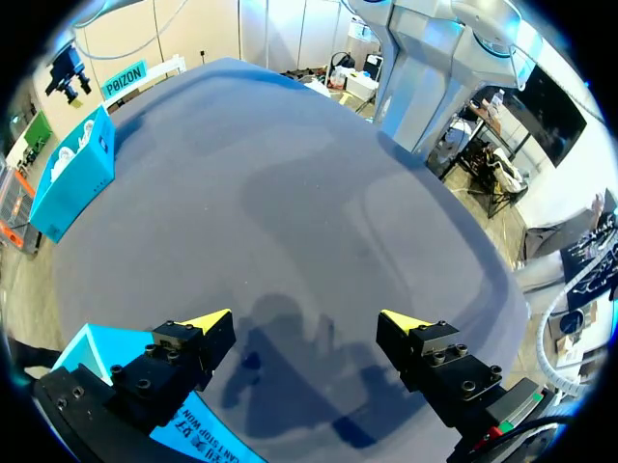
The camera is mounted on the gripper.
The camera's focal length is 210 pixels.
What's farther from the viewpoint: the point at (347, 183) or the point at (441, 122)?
the point at (441, 122)
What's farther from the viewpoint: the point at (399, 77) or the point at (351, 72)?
the point at (351, 72)
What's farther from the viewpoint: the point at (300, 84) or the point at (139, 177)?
the point at (300, 84)
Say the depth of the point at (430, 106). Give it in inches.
21.2 inches
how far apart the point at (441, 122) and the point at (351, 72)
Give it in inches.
76.4 inches
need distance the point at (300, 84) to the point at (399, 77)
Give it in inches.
14.4 inches
